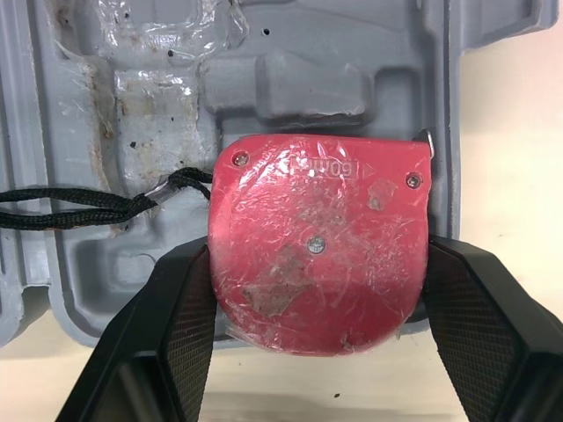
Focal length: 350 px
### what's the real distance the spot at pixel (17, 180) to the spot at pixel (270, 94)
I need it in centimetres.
8.0

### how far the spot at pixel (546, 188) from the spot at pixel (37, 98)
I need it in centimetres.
17.3

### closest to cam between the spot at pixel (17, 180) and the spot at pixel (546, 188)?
spot at pixel (17, 180)

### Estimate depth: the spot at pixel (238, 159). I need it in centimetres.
8.7

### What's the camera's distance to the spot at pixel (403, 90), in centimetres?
10.7

